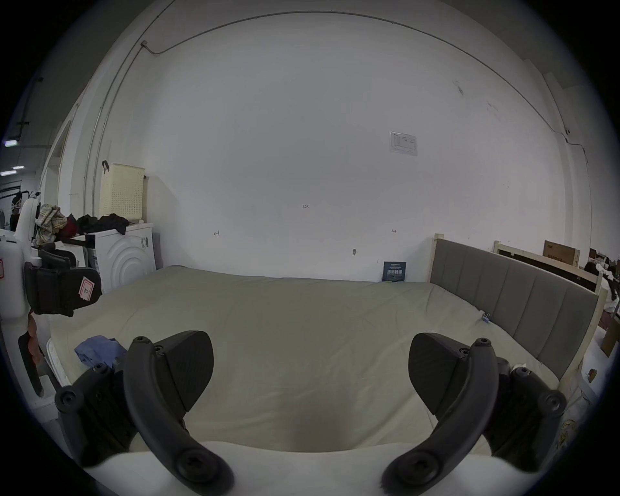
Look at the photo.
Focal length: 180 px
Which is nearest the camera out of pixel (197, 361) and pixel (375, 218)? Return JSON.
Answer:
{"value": "pixel (197, 361)"}
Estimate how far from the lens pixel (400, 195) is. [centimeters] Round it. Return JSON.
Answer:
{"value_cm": 112}
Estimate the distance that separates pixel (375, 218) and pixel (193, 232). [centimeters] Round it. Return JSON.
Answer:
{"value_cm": 133}
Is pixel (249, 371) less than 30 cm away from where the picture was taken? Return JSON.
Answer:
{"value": false}
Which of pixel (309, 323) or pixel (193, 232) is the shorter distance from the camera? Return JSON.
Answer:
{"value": "pixel (309, 323)"}
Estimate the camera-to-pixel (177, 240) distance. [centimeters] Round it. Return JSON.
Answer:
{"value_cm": 124}
